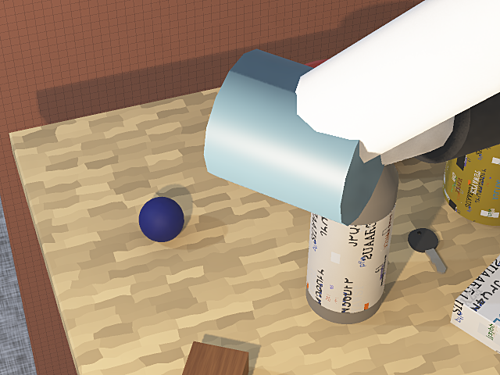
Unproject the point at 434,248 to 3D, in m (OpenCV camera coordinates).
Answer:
(0.162, 0.054, 1.014)

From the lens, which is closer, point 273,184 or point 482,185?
point 273,184

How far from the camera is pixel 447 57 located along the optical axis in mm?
419

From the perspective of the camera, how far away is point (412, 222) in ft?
3.404

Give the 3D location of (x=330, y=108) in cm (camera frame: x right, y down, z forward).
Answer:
(3.1, -3.1, 45.3)

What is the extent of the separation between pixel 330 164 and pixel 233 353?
0.468 metres

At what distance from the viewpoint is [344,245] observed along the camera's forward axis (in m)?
0.888

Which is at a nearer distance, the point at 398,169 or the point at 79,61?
the point at 398,169

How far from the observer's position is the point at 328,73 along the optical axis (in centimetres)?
45.6

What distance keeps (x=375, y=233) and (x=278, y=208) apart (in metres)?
0.181

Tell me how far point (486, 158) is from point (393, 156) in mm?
492

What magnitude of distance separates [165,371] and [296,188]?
482mm

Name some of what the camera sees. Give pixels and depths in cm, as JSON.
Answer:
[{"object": "ball", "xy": [161, 219], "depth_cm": 99.0}]

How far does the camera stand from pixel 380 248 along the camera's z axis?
0.901m

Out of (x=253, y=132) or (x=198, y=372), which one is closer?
(x=253, y=132)

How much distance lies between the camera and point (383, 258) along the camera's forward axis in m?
0.915

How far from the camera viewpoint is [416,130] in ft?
1.475

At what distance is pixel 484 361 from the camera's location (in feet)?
3.051
